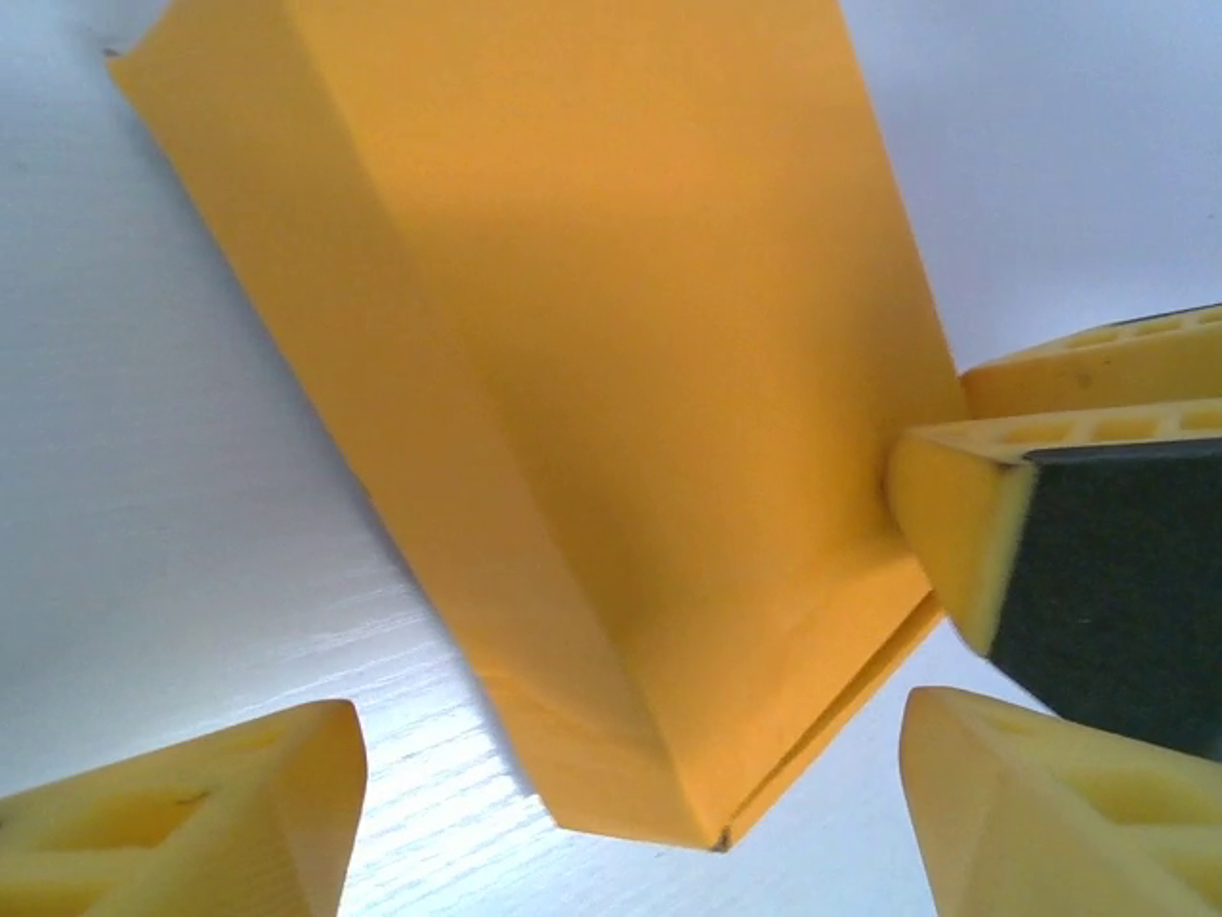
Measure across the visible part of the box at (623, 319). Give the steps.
Actual size ≈ 11.0 cm
Edges: (359, 477), (886, 164)
Size in the image = √((886 - 359)² + (477 - 164)²) = 613 px
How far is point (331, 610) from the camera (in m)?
0.128
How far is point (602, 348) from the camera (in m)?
0.106
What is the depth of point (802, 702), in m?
0.128
